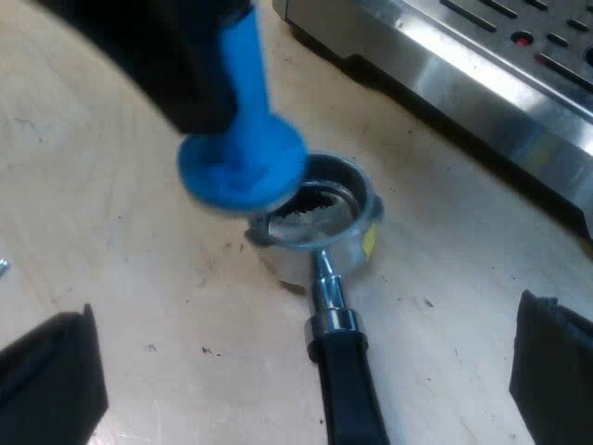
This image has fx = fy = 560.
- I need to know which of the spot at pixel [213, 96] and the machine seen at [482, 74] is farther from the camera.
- the machine seen at [482, 74]
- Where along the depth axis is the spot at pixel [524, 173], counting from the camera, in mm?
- 286 millimeters
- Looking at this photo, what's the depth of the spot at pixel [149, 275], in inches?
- 11.1 inches
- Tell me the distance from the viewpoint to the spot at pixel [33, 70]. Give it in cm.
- 37.7 centimeters
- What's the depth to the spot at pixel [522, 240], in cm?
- 27.4 centimeters
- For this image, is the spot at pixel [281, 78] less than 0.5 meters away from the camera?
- yes
